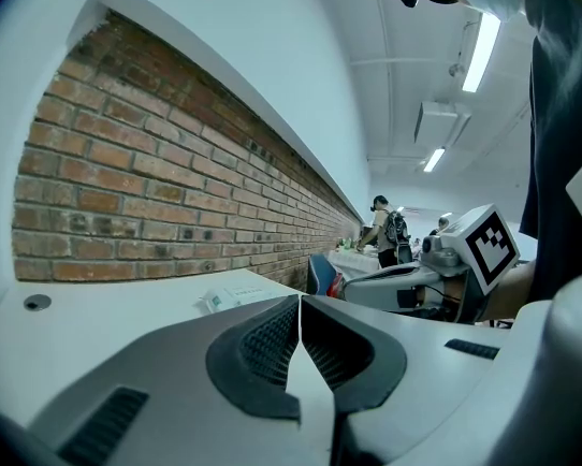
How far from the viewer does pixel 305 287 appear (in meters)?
1.538

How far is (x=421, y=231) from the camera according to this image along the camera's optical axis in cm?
412.2

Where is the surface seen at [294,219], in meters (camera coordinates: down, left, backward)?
(-0.095, -0.026, -1.141)

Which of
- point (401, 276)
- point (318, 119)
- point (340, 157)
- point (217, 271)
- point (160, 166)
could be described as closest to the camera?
point (401, 276)

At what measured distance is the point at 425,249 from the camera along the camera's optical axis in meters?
0.172

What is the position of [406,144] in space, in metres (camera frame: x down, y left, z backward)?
(-2.007, -2.664, -2.897)

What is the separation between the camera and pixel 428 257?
16.3 centimetres

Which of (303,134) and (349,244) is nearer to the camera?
(303,134)

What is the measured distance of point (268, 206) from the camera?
86.6 cm

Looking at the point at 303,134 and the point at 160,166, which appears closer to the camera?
the point at 160,166

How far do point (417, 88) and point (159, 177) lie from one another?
125.01 inches

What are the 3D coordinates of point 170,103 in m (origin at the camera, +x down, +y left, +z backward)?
(-0.382, 0.375, -0.338)

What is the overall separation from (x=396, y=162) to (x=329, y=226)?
3.339 meters

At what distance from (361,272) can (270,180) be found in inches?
63.28

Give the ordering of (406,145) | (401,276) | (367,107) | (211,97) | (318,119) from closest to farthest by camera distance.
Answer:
(401,276)
(211,97)
(318,119)
(367,107)
(406,145)

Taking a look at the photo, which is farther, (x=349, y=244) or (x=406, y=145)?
(x=406, y=145)

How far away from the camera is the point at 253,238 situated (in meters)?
0.805

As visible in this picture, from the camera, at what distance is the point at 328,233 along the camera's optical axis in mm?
1919

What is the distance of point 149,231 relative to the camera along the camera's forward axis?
394 millimetres

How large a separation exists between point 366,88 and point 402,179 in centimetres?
325.3

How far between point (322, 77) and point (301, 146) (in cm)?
59.9

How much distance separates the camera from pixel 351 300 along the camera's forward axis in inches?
6.84

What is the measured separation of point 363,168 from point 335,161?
216.6 cm
